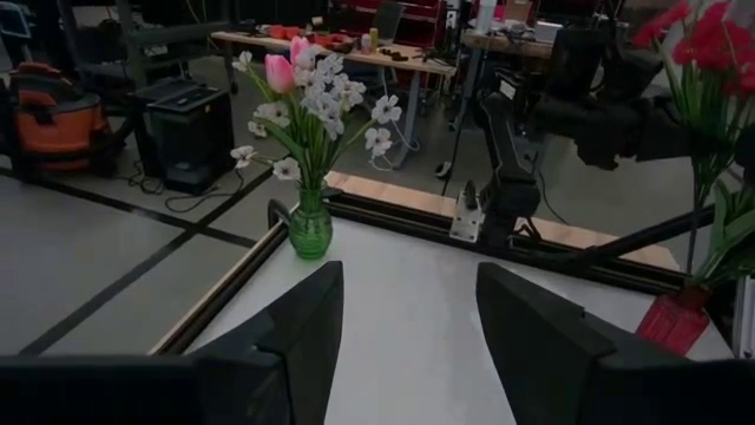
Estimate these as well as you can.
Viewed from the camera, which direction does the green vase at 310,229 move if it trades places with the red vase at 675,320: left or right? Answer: right
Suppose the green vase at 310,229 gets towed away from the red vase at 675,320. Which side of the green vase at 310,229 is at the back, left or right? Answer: right
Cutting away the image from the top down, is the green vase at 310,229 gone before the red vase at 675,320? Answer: yes
